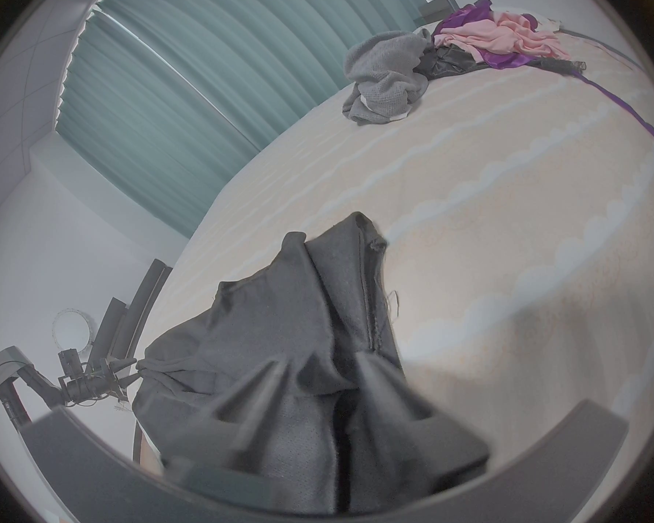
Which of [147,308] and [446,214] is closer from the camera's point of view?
[446,214]

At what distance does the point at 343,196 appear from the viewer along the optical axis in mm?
193

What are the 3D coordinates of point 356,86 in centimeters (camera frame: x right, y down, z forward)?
(6.3, -34.6, 29.1)

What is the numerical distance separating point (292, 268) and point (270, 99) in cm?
156.1

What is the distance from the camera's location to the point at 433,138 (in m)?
0.16

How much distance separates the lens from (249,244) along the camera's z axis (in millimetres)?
278

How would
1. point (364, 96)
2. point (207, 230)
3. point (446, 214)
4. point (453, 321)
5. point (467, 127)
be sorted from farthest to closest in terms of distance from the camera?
point (207, 230) > point (364, 96) > point (467, 127) > point (446, 214) > point (453, 321)

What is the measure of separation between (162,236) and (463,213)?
9.385 feet

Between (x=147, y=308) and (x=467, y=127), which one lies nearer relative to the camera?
(x=467, y=127)

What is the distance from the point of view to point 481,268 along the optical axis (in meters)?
0.09

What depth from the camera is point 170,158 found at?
1.38 m

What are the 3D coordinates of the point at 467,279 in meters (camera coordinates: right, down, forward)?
(0.074, 0.010, 0.087)

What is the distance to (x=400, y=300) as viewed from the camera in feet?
0.34

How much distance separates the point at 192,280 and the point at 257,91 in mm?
1446

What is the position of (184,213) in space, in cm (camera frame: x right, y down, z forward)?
(-177.3, -59.1, 195.3)

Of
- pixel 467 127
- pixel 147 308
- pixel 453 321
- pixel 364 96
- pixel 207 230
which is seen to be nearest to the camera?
pixel 453 321

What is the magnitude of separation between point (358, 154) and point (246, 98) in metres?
1.51

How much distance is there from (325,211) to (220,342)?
184 millimetres

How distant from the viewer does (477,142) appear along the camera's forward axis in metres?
0.12

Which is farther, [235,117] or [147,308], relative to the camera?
[147,308]

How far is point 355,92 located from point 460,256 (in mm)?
399

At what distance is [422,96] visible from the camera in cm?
22.9

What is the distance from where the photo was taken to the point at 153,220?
1.82 metres
